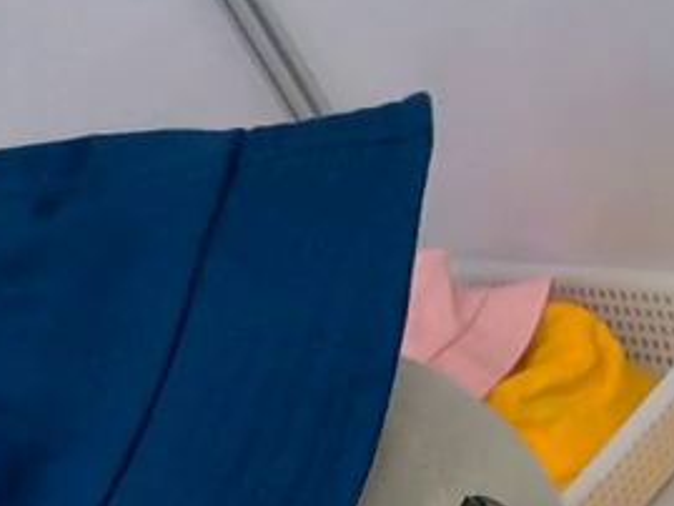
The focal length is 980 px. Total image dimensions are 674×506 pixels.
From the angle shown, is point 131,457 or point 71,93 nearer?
point 131,457

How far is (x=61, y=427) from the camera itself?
9.04 inches

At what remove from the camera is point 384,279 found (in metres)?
0.245

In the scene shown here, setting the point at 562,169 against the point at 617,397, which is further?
the point at 562,169

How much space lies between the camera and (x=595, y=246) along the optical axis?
85.8 cm

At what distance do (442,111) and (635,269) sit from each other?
0.674ft

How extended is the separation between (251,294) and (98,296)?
0.038 m

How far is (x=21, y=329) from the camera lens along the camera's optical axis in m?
0.233

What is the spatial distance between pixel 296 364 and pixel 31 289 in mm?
68

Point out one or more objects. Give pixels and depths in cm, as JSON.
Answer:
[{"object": "pink hat", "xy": [469, 326], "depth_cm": 80.6}]

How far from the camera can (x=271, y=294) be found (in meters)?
0.242

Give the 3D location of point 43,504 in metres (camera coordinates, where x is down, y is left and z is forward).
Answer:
(0.061, 0.071, 0.226)

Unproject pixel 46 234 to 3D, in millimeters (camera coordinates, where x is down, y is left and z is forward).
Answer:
(-5, 73, 241)

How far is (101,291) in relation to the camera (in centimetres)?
23.9

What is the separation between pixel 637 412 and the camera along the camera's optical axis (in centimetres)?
69.2

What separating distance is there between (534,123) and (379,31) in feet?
0.506

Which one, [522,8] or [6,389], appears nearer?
[6,389]

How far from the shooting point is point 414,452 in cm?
25.0
